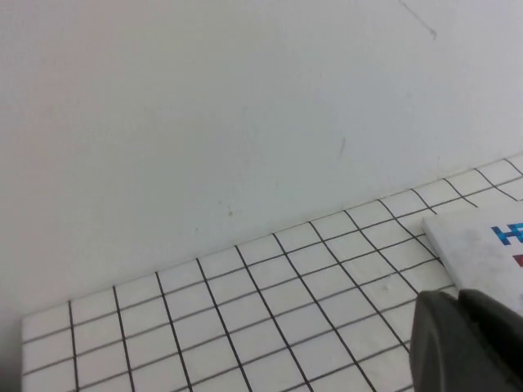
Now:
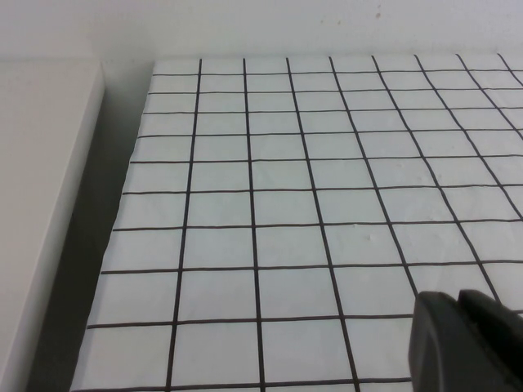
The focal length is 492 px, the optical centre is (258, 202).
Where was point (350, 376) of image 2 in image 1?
out of view
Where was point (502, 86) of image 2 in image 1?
[350, 249]
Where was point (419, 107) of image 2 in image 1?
[284, 302]
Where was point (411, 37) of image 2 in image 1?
[260, 221]
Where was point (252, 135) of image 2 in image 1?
out of view
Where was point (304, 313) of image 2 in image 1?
out of view
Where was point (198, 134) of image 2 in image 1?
out of view
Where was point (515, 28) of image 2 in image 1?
[346, 187]
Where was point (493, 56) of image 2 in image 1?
[336, 212]
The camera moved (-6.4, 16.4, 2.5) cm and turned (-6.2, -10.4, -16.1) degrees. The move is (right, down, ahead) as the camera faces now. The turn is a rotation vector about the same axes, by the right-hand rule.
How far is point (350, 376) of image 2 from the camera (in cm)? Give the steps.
In image 1: out of view, so can't triangulate
Estimated depth: about 28.0 cm
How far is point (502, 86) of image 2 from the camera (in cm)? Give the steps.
In image 1: (350, 249)
Lens distortion: small
With the camera's turn undone = (350, 249) rotated by (6.2, 10.4, 16.1) degrees = (434, 235)
Parallax in y = 235 - 86 = 149 px
Pixels from centre = 235 - 202 = 33 px
Depth = (focal length * move down - pixels from centre * move ahead) / parallax = (492 * 16.4 - 33 * 2.5) / 149 = (8068.8 - 82.5) / 149 = 7986.3 / 149 = 53.6 cm
